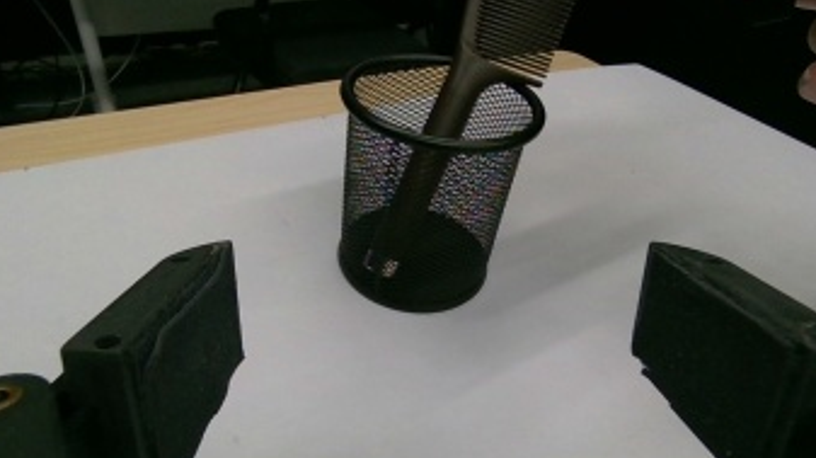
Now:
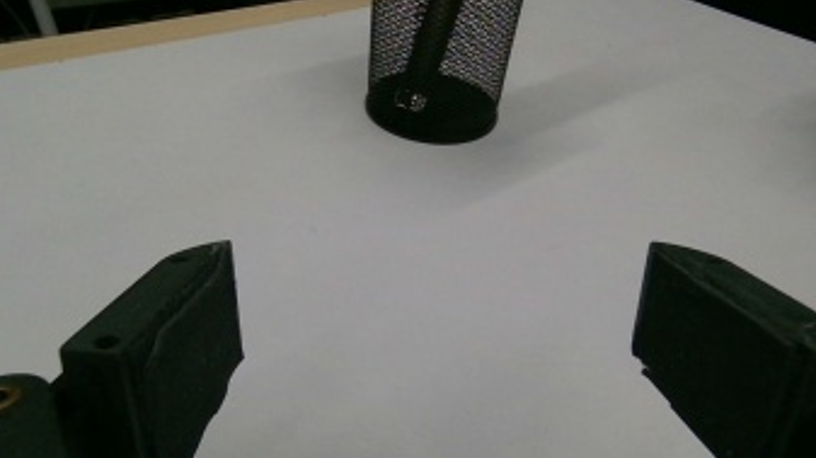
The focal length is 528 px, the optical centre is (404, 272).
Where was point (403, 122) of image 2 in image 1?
[376, 283]
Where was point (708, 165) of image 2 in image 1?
hidden
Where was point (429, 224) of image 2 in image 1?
[380, 437]
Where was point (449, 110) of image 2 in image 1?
[427, 278]
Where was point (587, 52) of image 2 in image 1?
[607, 178]
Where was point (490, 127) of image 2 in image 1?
[478, 289]
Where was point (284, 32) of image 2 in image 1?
[276, 138]
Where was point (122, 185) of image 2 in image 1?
[40, 356]
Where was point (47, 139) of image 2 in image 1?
out of view
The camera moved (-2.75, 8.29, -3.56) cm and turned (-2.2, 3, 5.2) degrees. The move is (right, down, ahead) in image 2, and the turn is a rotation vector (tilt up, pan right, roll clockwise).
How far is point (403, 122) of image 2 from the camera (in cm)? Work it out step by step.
In image 1: (376, 283)
Lens distortion: small
With the camera's turn undone = (376, 283) rotated by (2.2, -3, -5.2) degrees = (348, 267)
Shift in y = 267 - 122 = 145 px
Pixels from centre = 267 - 272 = -5 px
Depth = (focal length · move down - pixels from centre · move ahead) / shift = (528 · 8.29 - (-5) · (-3.56)) / 145 = (4377.12 - 17.8) / 145 = 4359.32 / 145 = 30.1 cm
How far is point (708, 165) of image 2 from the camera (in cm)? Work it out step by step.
In image 1: hidden, so can't triangulate
Depth by eye ≈ 31.6 cm
